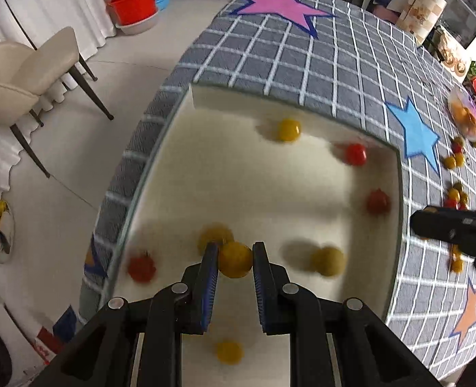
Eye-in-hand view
Distance, the cream tray @ (233, 180) to the yellow tomato @ (234, 259), in mm? Reply in plain English.
About 76 mm apart.
Please tell me the depth of the yellow tomato @ (234, 259) as seen from the camera. Give it in mm. Reply in plain English.
Roughly 111 mm from the viewpoint.
the camera and the cream tray @ (233, 180) less than 86 mm apart?
No.
In this picture, how far from the camera is point (259, 22), in mm? Reply in plain English.
It's 245 mm away.
Is point (87, 178) nearer to the camera than point (145, 228), or the other way round? Reply in plain English.
point (145, 228)
From where the camera is, is point (135, 142) the more distant one compared to point (168, 258)?
Yes.
Distance between point (169, 198) and point (275, 315) please
Give it in mm. Reply in plain English.
Just about 126 mm.
